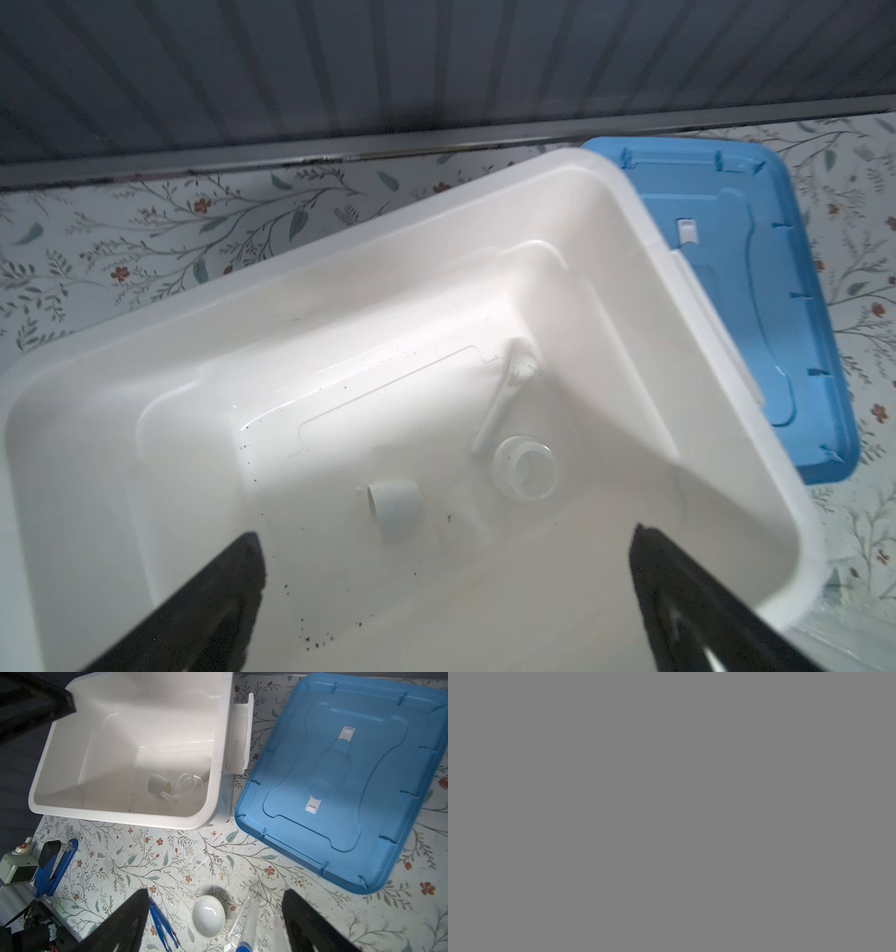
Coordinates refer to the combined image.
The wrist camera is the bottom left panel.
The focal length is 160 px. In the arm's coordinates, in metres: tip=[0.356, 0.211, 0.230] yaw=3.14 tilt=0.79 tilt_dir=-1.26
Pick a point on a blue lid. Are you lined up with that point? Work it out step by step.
Blue lid: at (339, 780)
Spot straight below the gripper: (248, 868)
Error right in the image ≈ 0.168 m
Error up in the image ≈ 0.139 m
Image right, in the arm's axes = (cos(yaw), sin(yaw)) = (cos(3.14), sin(3.14)) = (-1.000, 0.002)
Image up, in the arm's axes = (-sin(yaw), cos(yaw)) = (-0.002, -1.000)
Move = error right · image right + error up · image up = 0.168 · (-1.000, 0.002) + 0.139 · (-0.002, -1.000) = (-0.168, -0.139) m
New position = tip + move = (0.356, 0.211) + (-0.168, -0.139) = (0.188, 0.072) m
Length of the move = √((-0.168)² + (-0.139)²) = 0.218 m
Lined up (within 0.02 m)? 0.218 ≥ 0.02, so no
